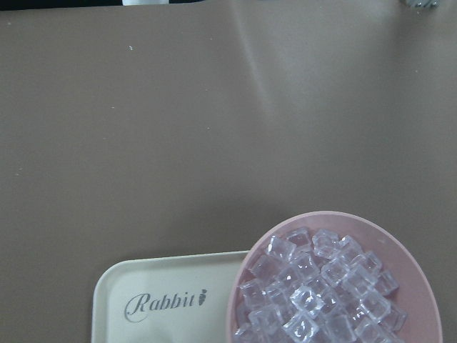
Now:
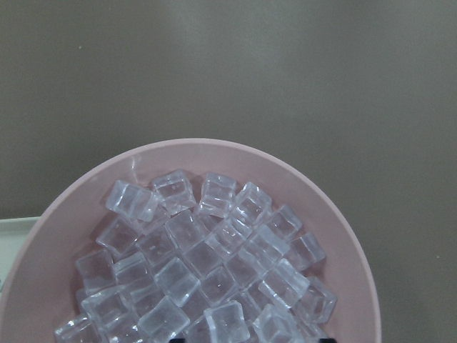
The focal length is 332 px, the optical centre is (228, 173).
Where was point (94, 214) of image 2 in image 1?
[254, 256]
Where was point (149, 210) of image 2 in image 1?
[289, 255]
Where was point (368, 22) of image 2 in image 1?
[406, 106]
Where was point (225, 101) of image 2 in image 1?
[309, 167]
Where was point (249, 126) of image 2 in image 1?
[327, 186]
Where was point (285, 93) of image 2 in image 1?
[350, 162]
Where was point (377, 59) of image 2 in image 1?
[414, 135]
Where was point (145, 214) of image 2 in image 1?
[286, 258]
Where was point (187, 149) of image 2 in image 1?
[318, 217]
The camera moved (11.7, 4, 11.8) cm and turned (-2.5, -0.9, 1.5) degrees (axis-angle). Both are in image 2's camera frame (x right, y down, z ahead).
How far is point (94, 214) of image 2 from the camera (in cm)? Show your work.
In image 1: (254, 256)
Lens distortion: small
With the camera's turn undone = (254, 256) rotated by (2.5, 0.9, -1.5) degrees = (261, 240)
Shift in x = 261 − 94 = 167 px
Pixels from centre = 261 − 228 = 33 px
Depth = (focal length × move right − pixels from centre × move ahead) / shift = (332 × 11.7 − 33 × 11.8) / 167 = (3884.4 − 389.4) / 167 = 3495 / 167 = 20.9 cm
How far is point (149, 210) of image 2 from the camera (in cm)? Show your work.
In image 1: (289, 255)
Lens distortion: small
With the camera's turn undone = (289, 255) rotated by (2.5, 0.9, -1.5) degrees = (296, 238)
Shift in x = 296 − 149 = 147 px
Pixels from centre = 296 − 228 = 68 px
Depth = (focal length × move right − pixels from centre × move ahead) / shift = (332 × 11.7 − 68 × 11.8) / 147 = (3884.4 − 802.4) / 147 = 3082 / 147 = 21.0 cm
